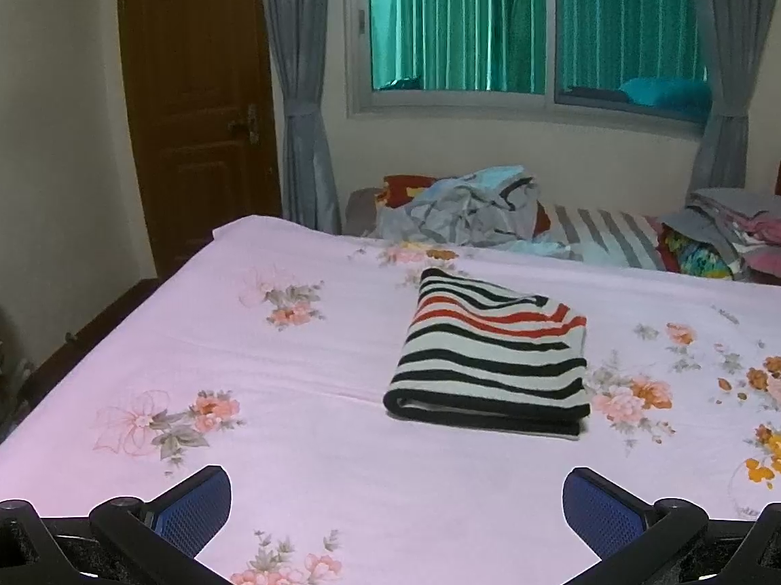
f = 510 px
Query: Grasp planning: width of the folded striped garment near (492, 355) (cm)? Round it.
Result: For the folded striped garment near (492, 355), the width is 23 centimeters.
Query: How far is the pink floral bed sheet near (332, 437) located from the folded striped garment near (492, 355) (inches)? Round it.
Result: The Euclidean distance from the pink floral bed sheet near (332, 437) to the folded striped garment near (492, 355) measures 9 inches.
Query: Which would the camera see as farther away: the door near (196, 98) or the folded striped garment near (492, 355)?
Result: Of the door near (196, 98) and the folded striped garment near (492, 355), the one farther from the camera is the door.
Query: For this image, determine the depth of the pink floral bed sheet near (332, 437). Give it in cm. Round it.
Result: Relative to the camera, the pink floral bed sheet near (332, 437) sits at a depth of 55 centimeters.
